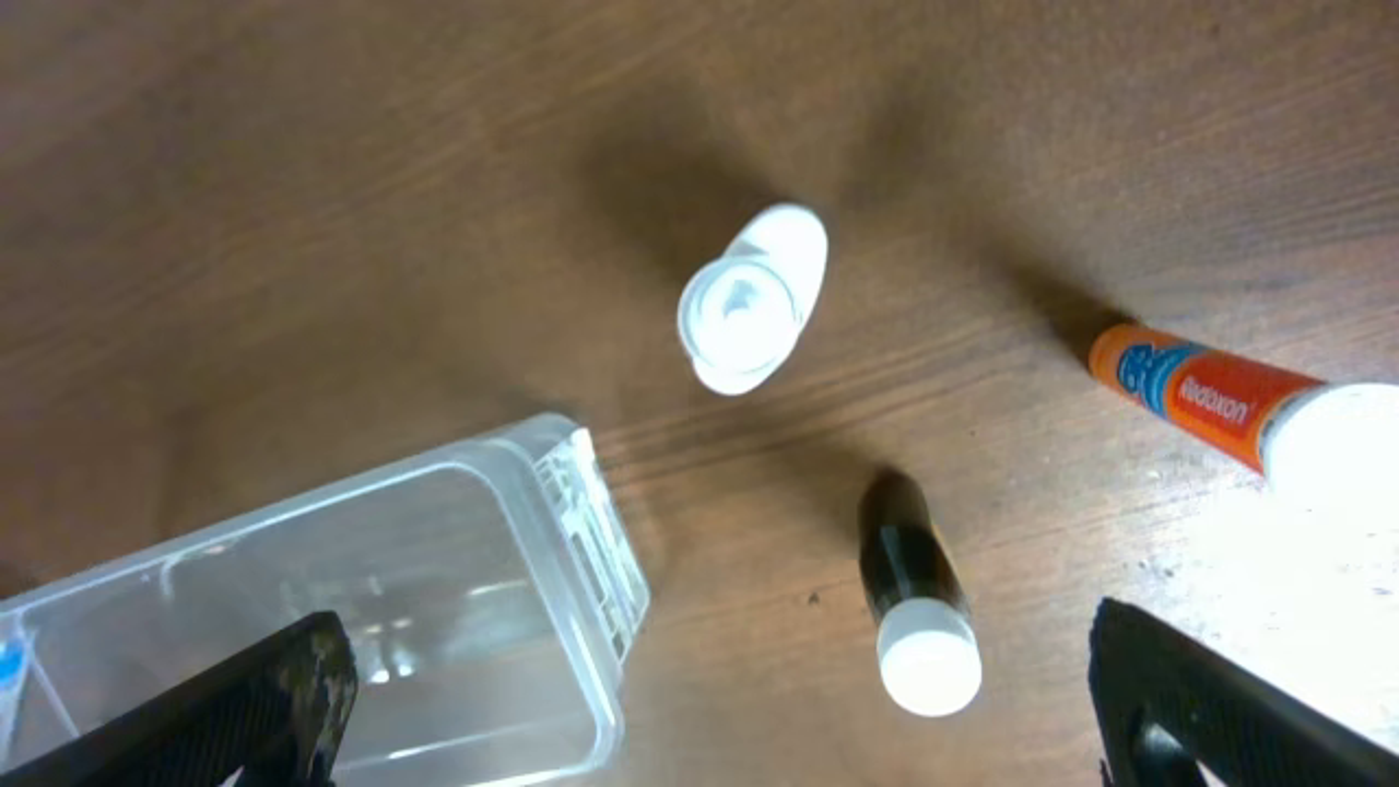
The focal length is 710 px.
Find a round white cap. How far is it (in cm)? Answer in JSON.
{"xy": [1334, 438], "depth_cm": 15.6}
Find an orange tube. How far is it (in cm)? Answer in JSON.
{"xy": [1216, 392], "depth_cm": 19.5}
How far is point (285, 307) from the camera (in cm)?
35.9
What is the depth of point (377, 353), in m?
0.354
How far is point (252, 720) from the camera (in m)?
0.068
